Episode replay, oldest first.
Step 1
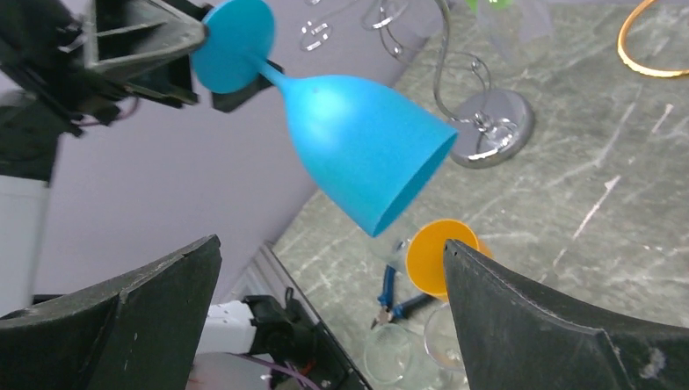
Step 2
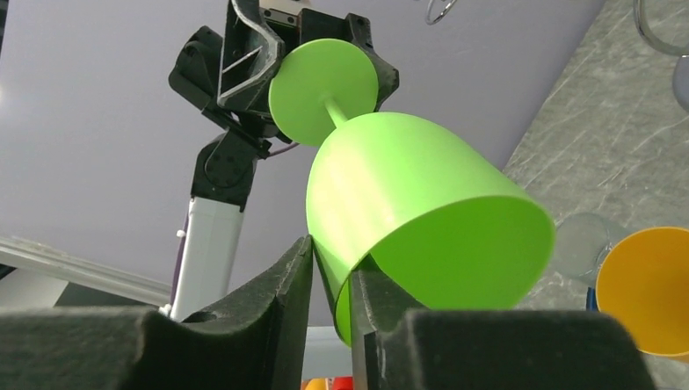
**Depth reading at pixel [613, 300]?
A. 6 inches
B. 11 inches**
B.

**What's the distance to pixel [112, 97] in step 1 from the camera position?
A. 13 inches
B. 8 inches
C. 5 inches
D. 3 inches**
A.

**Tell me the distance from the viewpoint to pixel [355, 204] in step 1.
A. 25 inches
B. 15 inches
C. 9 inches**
C.

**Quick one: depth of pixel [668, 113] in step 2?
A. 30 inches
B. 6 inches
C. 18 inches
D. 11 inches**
C.

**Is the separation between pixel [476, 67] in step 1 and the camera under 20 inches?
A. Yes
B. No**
B.

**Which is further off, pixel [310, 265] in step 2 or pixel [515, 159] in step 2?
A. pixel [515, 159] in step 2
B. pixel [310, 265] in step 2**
A.

